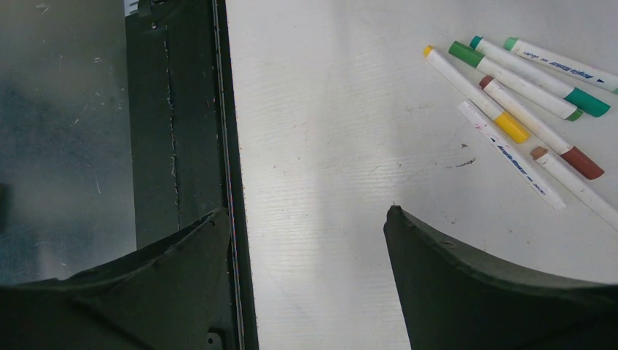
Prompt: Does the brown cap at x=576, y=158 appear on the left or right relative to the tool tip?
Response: Right

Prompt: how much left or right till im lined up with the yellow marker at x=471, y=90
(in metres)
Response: Right: 0.150 metres

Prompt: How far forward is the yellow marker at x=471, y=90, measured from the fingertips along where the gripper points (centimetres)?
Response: Roughly 16.3 centimetres

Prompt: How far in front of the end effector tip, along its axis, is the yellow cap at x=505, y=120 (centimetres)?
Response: Roughly 13.4 centimetres

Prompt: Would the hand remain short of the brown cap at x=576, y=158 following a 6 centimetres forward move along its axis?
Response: Yes

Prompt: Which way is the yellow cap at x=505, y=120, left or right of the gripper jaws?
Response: Right

